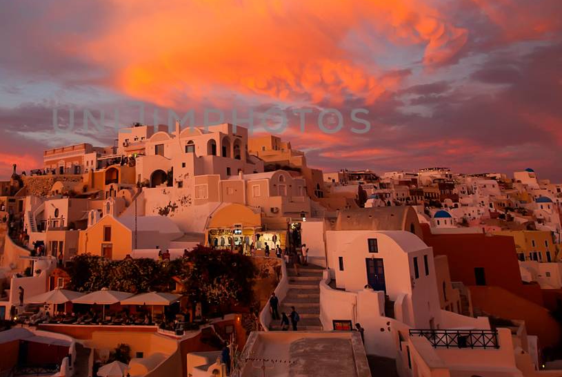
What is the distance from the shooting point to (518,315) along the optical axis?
2635 centimetres

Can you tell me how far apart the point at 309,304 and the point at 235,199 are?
16424 mm

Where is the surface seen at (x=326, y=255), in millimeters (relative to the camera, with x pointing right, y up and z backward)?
(1781, -2727, -23835)

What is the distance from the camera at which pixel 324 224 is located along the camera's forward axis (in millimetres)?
25440

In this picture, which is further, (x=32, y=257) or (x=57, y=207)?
(x=57, y=207)

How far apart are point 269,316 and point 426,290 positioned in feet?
15.8

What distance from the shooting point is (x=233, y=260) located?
24123 millimetres

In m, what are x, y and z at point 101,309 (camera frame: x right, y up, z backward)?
(-8.02, -5.34, -24.06)

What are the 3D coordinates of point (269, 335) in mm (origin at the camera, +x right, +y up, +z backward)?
(-332, -3205, -12628)

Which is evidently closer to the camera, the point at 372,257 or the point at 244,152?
the point at 372,257

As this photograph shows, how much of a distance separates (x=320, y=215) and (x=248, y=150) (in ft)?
55.8

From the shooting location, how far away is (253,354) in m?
11.1

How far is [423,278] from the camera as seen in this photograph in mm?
17614

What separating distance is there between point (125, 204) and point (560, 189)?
188 ft

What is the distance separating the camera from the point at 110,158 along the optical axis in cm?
4921

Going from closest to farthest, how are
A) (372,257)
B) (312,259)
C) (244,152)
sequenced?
(372,257) < (312,259) < (244,152)

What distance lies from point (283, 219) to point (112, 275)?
397 inches

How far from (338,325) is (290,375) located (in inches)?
227

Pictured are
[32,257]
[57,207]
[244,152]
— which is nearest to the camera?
[32,257]

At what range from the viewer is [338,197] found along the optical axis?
4505 cm

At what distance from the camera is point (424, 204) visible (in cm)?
5245

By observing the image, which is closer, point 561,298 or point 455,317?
point 455,317

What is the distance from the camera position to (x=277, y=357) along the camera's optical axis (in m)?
11.3
